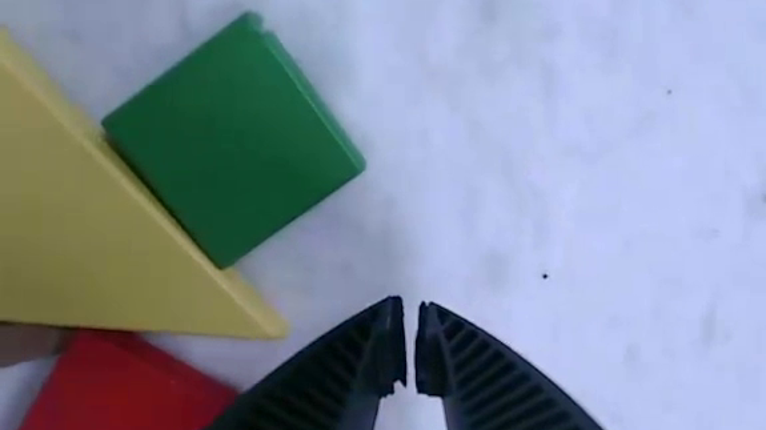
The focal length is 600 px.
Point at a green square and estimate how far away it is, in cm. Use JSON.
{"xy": [233, 155], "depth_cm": 11.4}
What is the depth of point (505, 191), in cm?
12.7
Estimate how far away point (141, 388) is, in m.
0.125
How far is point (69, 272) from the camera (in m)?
0.118
